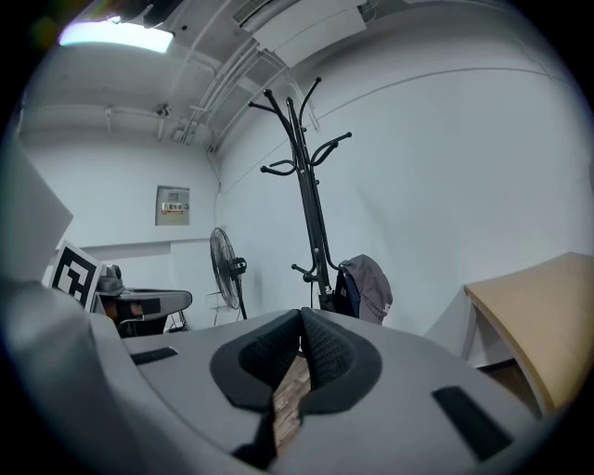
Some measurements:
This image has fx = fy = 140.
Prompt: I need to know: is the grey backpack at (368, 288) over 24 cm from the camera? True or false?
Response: true

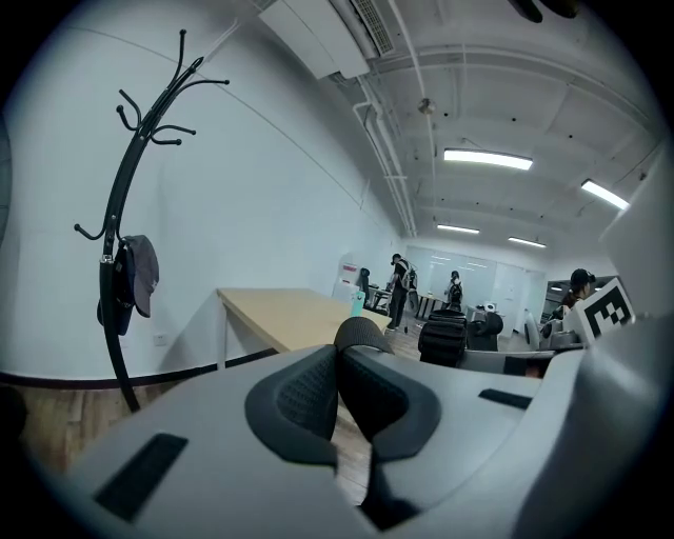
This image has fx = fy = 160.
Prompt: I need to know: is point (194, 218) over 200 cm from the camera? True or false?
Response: false

